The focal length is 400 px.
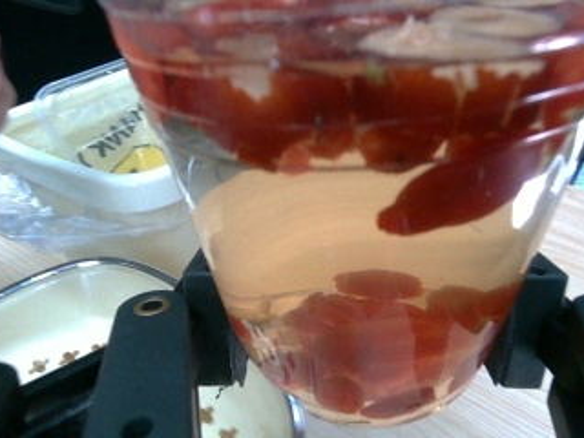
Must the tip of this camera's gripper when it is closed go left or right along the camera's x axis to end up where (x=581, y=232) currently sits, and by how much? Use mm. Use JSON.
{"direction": "right", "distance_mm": 255}

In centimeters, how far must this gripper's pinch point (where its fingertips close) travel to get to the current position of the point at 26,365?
14.4

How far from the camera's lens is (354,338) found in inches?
2.62

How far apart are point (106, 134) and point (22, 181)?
0.103 meters

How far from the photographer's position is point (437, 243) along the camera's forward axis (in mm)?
55

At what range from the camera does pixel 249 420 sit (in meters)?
0.138

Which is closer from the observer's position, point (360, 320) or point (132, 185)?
point (360, 320)

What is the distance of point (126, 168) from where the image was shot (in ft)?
1.108

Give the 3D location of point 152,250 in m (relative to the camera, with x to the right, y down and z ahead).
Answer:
(-0.071, 0.016, 0.208)

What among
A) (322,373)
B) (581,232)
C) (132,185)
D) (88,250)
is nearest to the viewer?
(322,373)

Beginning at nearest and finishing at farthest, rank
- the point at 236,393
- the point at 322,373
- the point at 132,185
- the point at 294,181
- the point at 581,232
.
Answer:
the point at 294,181 < the point at 322,373 < the point at 236,393 < the point at 132,185 < the point at 581,232

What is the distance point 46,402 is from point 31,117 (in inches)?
10.17

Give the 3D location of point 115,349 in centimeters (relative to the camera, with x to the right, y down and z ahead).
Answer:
(-2.7, 2.0, 6.2)

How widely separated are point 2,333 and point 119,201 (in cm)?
6.7

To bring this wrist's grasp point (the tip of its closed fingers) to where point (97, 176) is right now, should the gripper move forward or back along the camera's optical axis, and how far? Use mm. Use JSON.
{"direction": "forward", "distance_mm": 74}

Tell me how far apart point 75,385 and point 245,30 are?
63mm

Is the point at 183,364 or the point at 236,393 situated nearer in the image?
the point at 183,364

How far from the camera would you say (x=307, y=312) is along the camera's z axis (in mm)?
65

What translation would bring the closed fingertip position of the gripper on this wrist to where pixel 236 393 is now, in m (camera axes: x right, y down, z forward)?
(-0.036, 0.057, 0.034)

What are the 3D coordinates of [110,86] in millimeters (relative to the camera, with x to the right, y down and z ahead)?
(-138, -101, 309)

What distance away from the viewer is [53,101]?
277 mm

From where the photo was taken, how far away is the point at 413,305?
6.2 cm

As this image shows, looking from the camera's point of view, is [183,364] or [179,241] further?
[179,241]

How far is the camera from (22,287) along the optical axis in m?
0.164

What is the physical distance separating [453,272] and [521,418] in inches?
9.35

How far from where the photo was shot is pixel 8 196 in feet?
0.737

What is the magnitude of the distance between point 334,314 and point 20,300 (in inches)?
6.00
